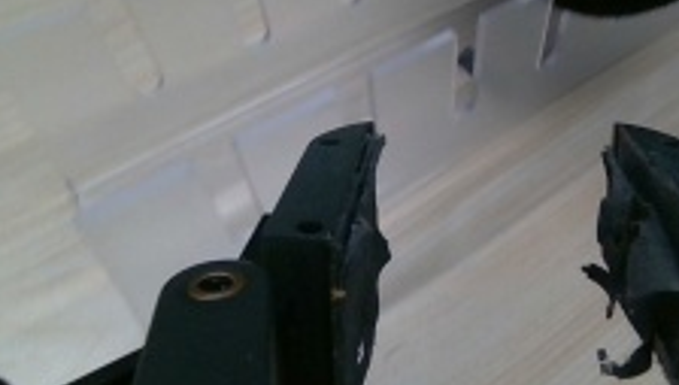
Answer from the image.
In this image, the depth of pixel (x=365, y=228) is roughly 9 cm.
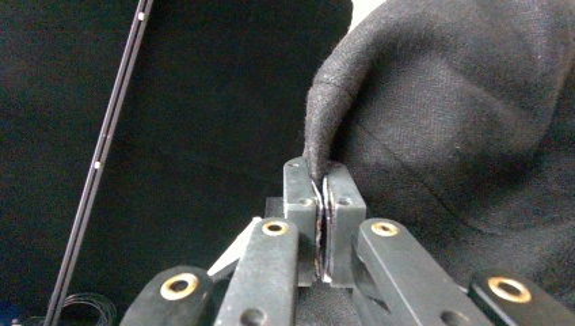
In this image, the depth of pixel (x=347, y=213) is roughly 8 cm.
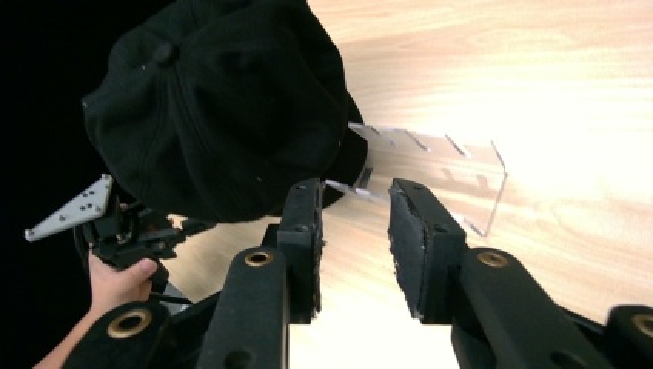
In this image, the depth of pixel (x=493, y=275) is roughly 7 cm.
